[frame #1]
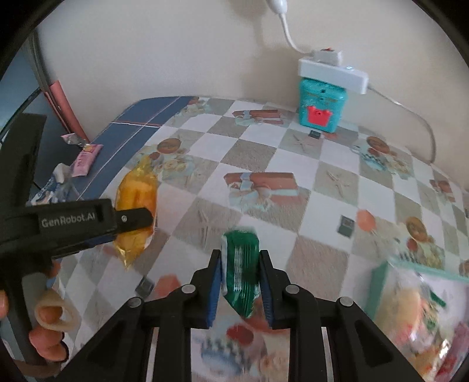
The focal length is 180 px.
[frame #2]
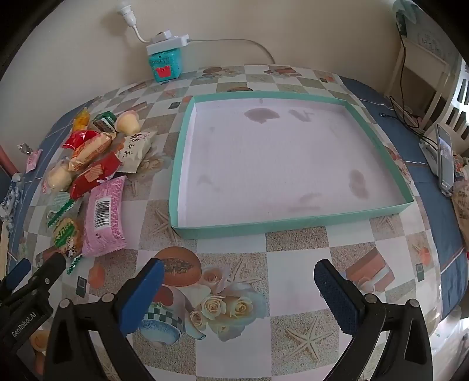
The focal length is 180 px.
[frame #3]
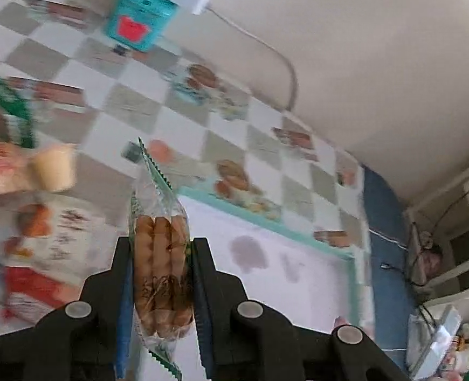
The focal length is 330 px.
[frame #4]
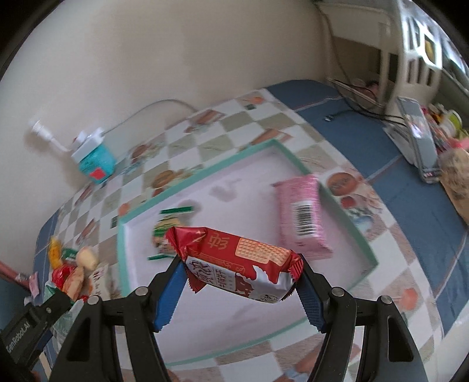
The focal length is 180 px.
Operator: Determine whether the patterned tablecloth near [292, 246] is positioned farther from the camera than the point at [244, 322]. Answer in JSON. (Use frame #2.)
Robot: {"estimate": true}
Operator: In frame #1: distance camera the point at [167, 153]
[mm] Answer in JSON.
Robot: {"estimate_mm": 285}
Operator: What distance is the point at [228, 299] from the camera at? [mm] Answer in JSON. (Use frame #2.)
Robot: {"estimate_mm": 145}
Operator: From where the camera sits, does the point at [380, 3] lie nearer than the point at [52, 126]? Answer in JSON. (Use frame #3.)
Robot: {"estimate": false}
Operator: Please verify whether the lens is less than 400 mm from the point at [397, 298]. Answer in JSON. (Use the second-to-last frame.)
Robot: {"estimate": false}
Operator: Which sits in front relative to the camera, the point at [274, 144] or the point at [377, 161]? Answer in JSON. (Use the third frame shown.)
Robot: {"estimate": "point at [274, 144]"}
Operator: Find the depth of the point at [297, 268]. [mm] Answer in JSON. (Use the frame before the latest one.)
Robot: {"estimate_mm": 417}
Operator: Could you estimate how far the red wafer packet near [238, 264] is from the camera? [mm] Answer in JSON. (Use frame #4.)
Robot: {"estimate_mm": 93}
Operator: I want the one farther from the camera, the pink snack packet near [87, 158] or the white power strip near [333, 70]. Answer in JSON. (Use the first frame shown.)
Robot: {"estimate": "pink snack packet"}
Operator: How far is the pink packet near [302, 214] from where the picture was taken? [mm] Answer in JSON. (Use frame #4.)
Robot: {"estimate_mm": 176}
